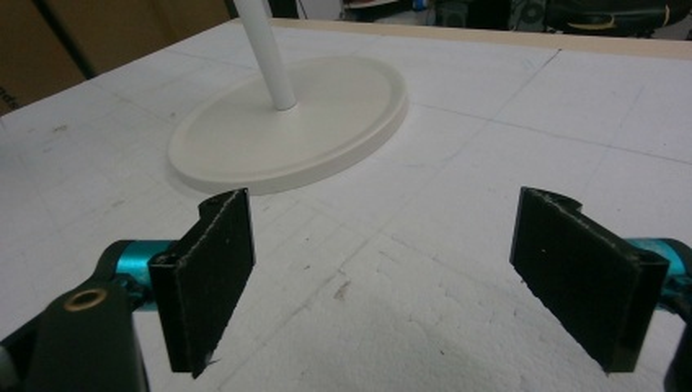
**Question:** whether the surface at (289, 335) is farther from the viewer than the surface at (131, 18)
Answer yes or no.
**Answer:** No.

**Question:** what depth is the surface at (142, 80) at
Tell me briefly.
**Answer:** It's roughly 49.5 cm from the lens.

**Question:** For this photo, is the surface at (80, 232) or the surface at (206, 302) closer to the camera? Tell me briefly.
**Answer:** The surface at (206, 302) is the nearer one.

**Question:** Which is the far one, the surface at (444, 141) or the surface at (48, 33)? Tell me briefly.
**Answer:** The surface at (48, 33).

**Question:** Between the surface at (142, 80) and the surface at (444, 141), what's the distance? Tell me briefly.
**Answer:** About 45.2 cm apart.

